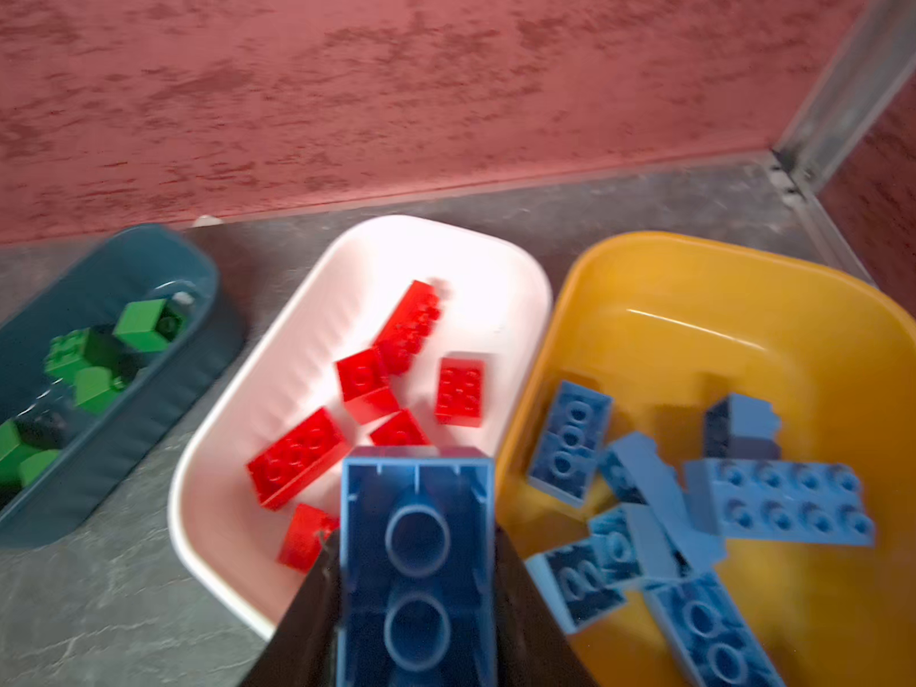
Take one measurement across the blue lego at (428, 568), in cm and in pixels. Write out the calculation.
Physical span ~ 3.0 cm
Edges: (339, 568), (493, 568)
Span in the image = 493 - 339 = 154 px
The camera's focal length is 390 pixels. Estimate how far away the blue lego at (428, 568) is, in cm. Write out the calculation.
Distance from the camera = focal length * physical span / span in the image = 390 * 3.0 / 154 = 7.6 cm
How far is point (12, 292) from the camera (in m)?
0.45
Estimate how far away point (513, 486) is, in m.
0.22
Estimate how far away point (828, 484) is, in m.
0.17
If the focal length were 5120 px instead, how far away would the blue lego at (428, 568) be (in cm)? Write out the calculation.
Distance from the camera = focal length * physical span / span in the image = 5120 * 3.0 / 154 = 99.7 cm
